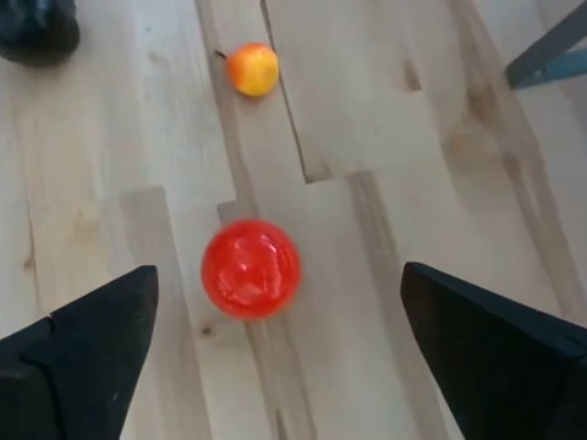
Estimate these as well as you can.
Give me the side offset to the small orange fruit, measured from the fingertips. (Unit: inches)
left 0.4
The red apple, relative to the gripper: left side or right side?
left
How far forward of the tool tip is the red apple, along the tool axis? (Unit: inches) Digits only.
3.5
After going 9 inches forward, am I still short of the small orange fruit? Return a boolean.
False
